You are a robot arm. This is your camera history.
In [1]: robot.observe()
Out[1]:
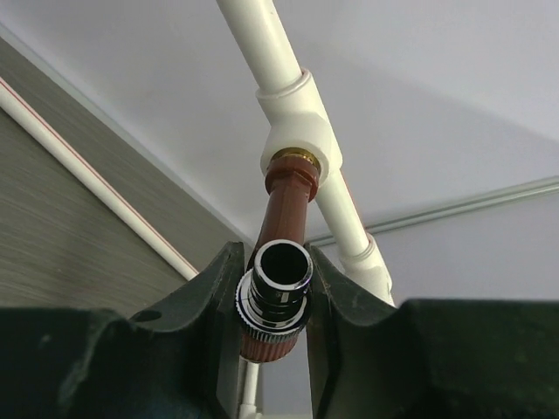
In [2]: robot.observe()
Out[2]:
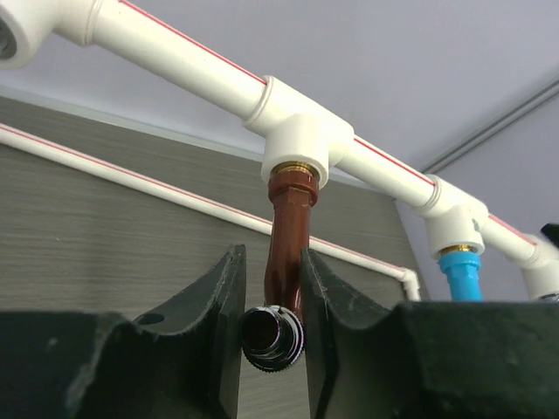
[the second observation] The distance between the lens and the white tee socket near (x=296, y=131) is 191 millimeters.
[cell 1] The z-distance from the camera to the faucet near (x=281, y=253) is 105 millimeters.
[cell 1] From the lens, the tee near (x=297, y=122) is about 191 millimeters away.
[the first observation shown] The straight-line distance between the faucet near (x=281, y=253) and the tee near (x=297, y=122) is 107 millimeters.
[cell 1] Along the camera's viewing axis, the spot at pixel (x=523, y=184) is 819 millimeters out.
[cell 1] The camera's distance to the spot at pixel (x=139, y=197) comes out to 612 millimeters.
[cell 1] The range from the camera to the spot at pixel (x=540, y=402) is 29 millimeters.
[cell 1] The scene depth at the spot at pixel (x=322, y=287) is 97 millimeters.
